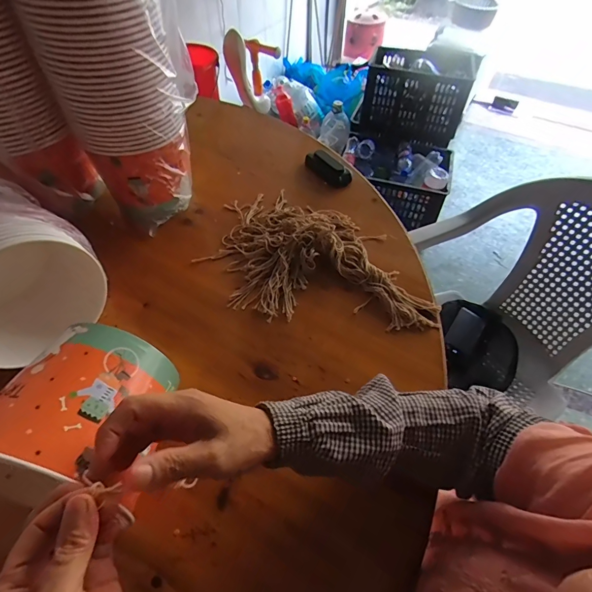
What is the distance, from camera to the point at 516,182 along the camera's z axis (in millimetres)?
2020

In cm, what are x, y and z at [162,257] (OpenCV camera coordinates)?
(-21.2, -6.1, 58.3)

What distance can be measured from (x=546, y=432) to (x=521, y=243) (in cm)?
169.3

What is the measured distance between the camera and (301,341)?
49.8 centimetres

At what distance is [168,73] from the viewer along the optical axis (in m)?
0.50

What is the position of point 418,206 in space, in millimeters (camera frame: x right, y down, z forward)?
(523, -383, 1562)

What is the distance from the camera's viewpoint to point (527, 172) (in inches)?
80.20

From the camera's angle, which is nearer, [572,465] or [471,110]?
[572,465]

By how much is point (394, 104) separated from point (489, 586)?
5.687 ft

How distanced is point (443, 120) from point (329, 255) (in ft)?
4.66

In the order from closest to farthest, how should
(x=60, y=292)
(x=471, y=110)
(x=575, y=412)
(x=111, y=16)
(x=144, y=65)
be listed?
(x=111, y=16) < (x=144, y=65) < (x=60, y=292) < (x=575, y=412) < (x=471, y=110)

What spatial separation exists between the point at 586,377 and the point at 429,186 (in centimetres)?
90.0

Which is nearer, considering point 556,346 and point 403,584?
point 403,584

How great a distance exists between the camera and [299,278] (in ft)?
1.83

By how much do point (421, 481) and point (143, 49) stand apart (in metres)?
0.58

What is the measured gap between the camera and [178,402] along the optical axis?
0.26m

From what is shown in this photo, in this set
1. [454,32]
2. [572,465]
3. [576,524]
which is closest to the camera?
[576,524]

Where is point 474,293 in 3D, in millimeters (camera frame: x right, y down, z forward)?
(775, -12, 1592)

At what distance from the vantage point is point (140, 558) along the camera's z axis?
348 mm

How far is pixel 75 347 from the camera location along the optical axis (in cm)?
33.0

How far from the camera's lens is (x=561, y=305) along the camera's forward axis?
85.6 centimetres

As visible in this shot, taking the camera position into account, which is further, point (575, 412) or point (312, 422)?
point (575, 412)

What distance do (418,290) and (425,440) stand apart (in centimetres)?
26.6
